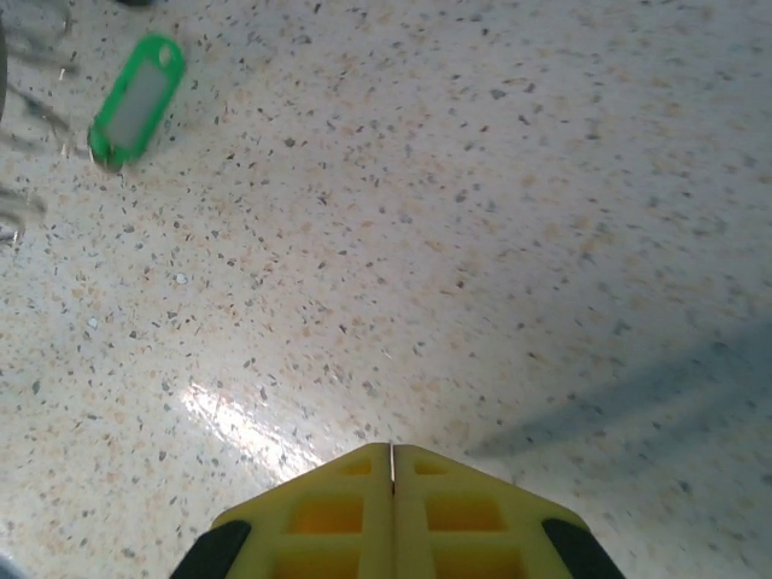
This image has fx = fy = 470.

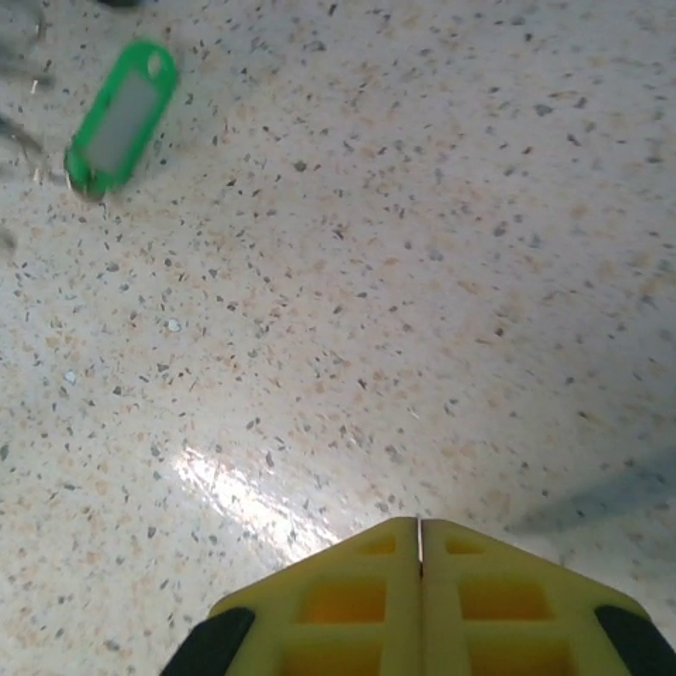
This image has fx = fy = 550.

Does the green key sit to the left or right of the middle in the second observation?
left
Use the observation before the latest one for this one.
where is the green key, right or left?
left
